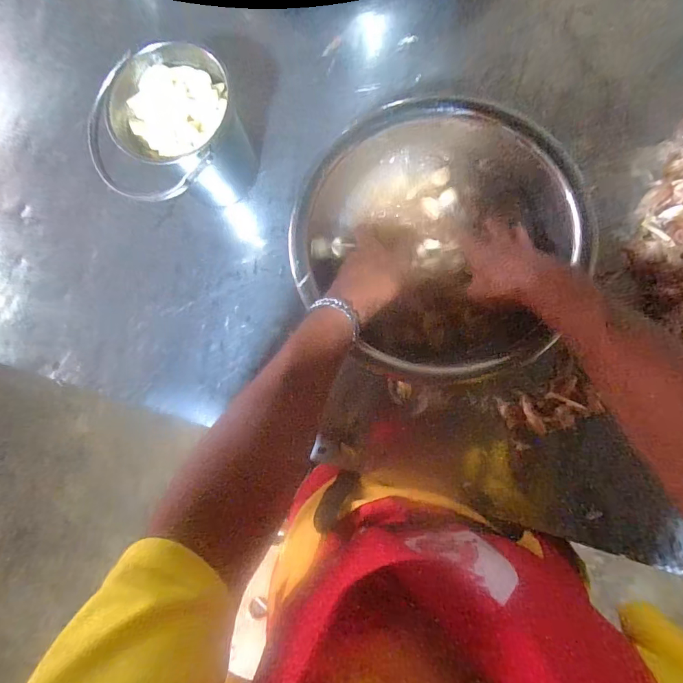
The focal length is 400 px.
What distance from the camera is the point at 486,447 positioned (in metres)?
0.471

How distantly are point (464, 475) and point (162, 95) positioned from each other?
545 millimetres

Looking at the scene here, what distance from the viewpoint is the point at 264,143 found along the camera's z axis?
53.3cm

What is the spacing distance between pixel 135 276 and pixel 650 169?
66.2 centimetres

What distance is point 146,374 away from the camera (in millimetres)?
518

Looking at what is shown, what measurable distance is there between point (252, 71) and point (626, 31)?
1.588ft

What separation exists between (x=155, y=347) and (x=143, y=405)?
0.077 meters

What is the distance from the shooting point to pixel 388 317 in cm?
45.5

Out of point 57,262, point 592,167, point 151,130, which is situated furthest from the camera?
point 57,262

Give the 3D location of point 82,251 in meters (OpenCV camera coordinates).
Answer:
(-0.358, -0.124, 0.555)

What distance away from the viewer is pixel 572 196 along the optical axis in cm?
39.2

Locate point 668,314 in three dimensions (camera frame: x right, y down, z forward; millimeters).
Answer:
(371, -31, 455)

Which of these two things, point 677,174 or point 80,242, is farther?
point 80,242

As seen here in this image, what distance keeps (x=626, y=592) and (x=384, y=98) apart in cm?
137.5

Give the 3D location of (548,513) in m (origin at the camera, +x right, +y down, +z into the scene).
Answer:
(0.233, 0.193, 0.451)

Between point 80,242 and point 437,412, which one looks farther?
point 80,242

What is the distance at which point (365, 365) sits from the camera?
1.615 feet

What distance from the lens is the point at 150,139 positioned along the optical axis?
1.442 ft

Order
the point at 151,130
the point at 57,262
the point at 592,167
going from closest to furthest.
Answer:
1. the point at 151,130
2. the point at 592,167
3. the point at 57,262

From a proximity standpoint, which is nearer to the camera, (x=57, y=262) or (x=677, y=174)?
(x=677, y=174)

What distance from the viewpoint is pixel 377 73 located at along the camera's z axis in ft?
1.763

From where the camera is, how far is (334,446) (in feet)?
1.611

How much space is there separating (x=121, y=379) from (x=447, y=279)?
16.81 inches
